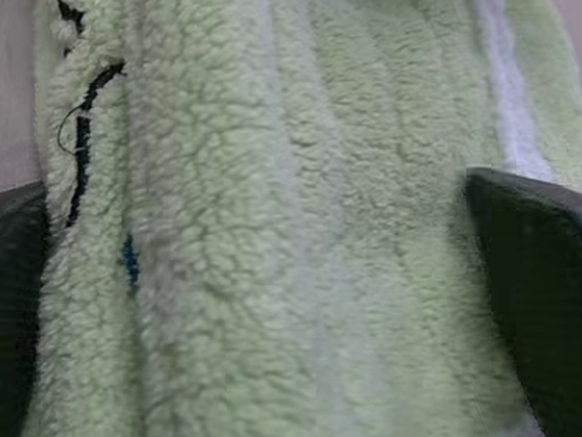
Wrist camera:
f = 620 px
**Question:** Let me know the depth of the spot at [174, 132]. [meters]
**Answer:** Approximately 0.066 m.

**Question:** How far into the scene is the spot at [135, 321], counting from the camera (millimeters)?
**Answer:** Approximately 71 mm.

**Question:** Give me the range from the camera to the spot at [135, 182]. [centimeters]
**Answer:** Approximately 7.1 cm.

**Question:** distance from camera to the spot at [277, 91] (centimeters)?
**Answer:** Approximately 7.3 cm.

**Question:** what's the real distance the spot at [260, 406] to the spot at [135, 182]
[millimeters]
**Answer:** Approximately 29 mm.

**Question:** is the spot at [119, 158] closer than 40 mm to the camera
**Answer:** No.

